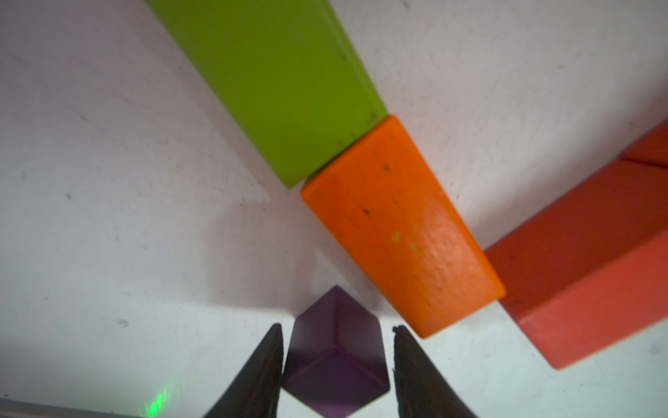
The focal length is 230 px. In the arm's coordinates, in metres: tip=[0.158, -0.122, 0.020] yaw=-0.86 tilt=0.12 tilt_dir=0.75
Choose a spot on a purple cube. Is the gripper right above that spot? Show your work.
Purple cube: pixel (335, 361)
Where the gripper would land: (335, 337)
Gap right in the picture ≈ 0.000 m
Gap up in the picture ≈ 0.006 m, ignoring height (the point only appears below the landing spot because of the viewpoint)
Picture right, in the arm's axes = (cos(yaw), sin(yaw)) = (cos(-0.86), sin(-0.86)) = (0.652, -0.758)
Picture up, in the arm's axes = (-sin(yaw), cos(yaw)) = (0.758, 0.652)
Move = gap right * picture right + gap up * picture up = 0.000 * (0.652, -0.758) + 0.006 * (0.758, 0.652) = (0.005, 0.004) m
Goal = tip + move = (0.158, -0.122) + (0.005, 0.004) = (0.163, -0.118) m
Distance to move = sqrt(0.005^2 + 0.004^2) = 0.006 m
Lined up (within 0.02 m)? 0.006 < 0.02, so yes
